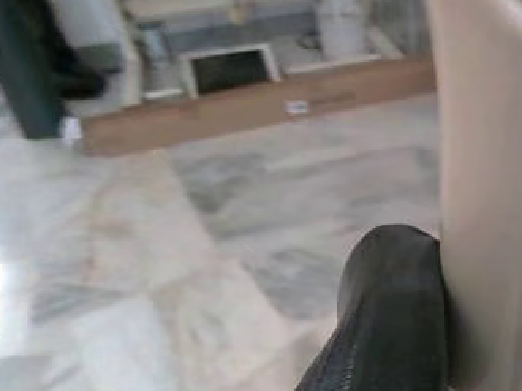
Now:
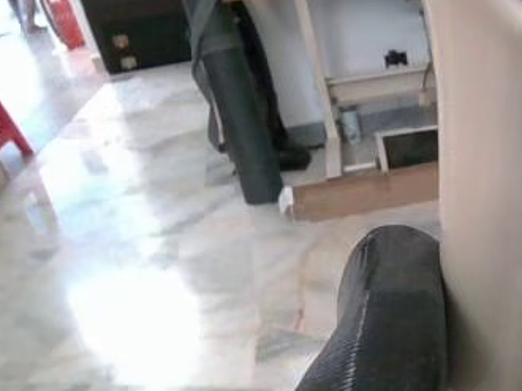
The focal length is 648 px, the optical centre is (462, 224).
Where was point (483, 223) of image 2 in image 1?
moved
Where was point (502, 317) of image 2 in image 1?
moved
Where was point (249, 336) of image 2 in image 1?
[22, 294]
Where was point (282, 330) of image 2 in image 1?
[66, 284]
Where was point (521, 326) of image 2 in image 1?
moved
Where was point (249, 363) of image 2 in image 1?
[22, 325]
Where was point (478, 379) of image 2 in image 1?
on the gripper
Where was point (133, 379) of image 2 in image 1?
out of view
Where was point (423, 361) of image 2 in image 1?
on the gripper
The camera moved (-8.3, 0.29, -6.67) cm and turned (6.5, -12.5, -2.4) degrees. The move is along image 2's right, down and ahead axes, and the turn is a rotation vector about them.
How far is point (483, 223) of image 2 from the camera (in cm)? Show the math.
Match in image 1: it moved, so can't triangulate
Depth by eye ≈ 7.3 cm
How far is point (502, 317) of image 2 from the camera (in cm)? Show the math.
Match in image 1: it moved, so can't triangulate
Depth by eye ≈ 8.0 cm
